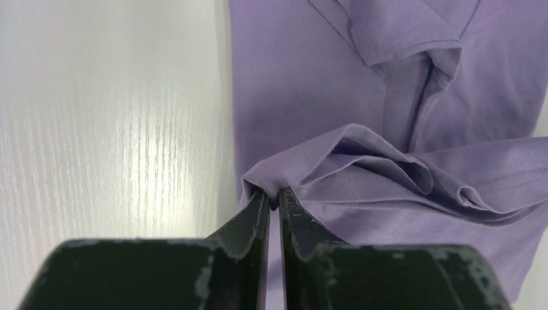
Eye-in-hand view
- If I'm looking through this camera, how far away is the spot at (177, 225), in cm? Digits only.
= 19.5
- What is the depth value of the spot at (506, 256), in cm? Digits only.
= 23.5
- depth from camera for the spot at (499, 42)
Answer in cm. Digits only.
= 19.9
- what's the real distance the spot at (499, 42) to the spot at (115, 112)
Answer in cm. Digits only.
= 26.7
